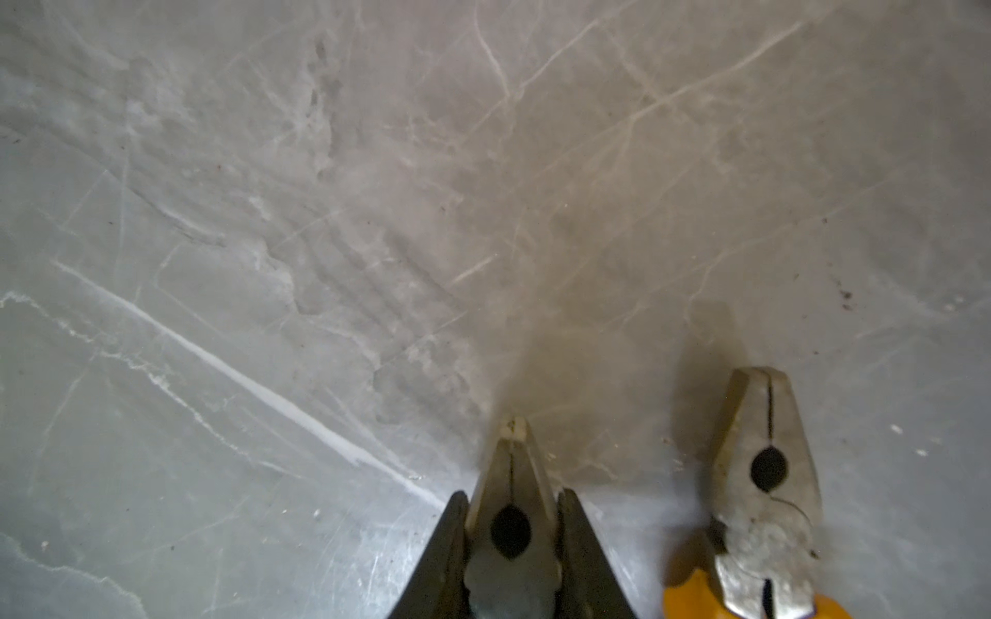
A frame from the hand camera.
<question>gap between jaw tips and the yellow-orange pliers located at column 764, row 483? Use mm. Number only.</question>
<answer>65</answer>
